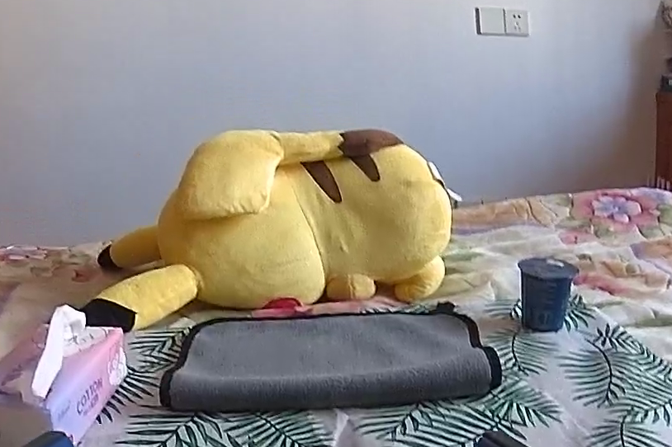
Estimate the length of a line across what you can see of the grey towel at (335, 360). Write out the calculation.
True size ≈ 29.5 cm
Endpoints: (169, 370), (493, 351)
Size in the image = √((493 - 169)² + (370 - 351)²) = 325 px
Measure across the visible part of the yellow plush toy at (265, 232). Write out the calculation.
True size ≈ 21.9 cm
Endpoints: (255, 131), (272, 299)
Size in the image = √((272 - 255)² + (299 - 131)²) = 169 px
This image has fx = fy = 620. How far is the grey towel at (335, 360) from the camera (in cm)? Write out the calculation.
Depth = focal length × true size / size in the image = 620 × 29.5 / 325 = 56.3 cm
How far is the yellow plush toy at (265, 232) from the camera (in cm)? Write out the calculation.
Depth = focal length × true size / size in the image = 620 × 21.9 / 169 = 80.3 cm
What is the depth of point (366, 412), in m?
0.51
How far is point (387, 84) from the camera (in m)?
1.73
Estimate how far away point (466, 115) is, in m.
1.76
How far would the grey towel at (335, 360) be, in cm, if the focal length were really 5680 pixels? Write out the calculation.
Depth = focal length × true size / size in the image = 5680 × 29.5 / 325 = 515.6 cm
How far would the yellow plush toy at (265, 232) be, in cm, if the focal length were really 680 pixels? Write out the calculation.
Depth = focal length × true size / size in the image = 680 × 21.9 / 169 = 88.1 cm
